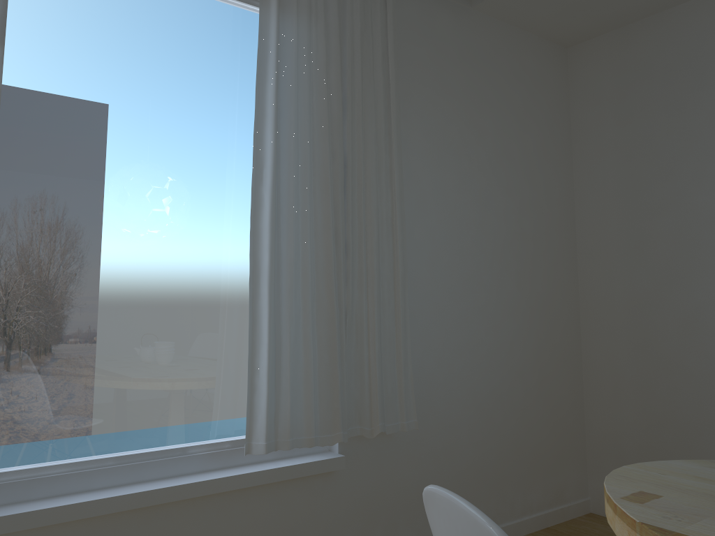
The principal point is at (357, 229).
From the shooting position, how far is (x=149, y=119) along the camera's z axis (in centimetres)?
226

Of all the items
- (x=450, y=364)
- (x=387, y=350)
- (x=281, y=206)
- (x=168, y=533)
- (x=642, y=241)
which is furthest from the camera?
(x=642, y=241)

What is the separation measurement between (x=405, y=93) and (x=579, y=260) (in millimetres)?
1510

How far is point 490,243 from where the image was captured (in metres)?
3.17

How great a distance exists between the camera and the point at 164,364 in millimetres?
2204

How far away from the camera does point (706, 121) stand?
3086mm

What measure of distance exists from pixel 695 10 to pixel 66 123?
302 centimetres

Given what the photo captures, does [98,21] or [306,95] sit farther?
[306,95]

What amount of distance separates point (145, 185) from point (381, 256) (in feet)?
3.29

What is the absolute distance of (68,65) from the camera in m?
2.11

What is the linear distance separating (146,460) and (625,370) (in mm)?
2478

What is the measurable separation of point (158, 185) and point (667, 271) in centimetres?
253

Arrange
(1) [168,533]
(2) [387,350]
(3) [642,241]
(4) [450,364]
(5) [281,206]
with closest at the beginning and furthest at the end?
1. (1) [168,533]
2. (5) [281,206]
3. (2) [387,350]
4. (4) [450,364]
5. (3) [642,241]

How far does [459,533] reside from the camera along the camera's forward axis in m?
0.73

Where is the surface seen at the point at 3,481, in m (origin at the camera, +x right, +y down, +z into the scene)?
(-1.07, 0.76, 1.86)

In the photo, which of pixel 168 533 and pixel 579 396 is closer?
pixel 168 533

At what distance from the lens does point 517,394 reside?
10.4 ft

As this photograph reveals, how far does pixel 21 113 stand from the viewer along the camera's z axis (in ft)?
6.60

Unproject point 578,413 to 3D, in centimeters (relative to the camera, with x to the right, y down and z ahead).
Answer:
(124, 104, 347)

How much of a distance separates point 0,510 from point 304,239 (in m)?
1.29

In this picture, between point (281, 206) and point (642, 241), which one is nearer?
point (281, 206)

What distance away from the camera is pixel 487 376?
3055 mm

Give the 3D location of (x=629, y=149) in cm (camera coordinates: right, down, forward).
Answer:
(150, -44, 340)
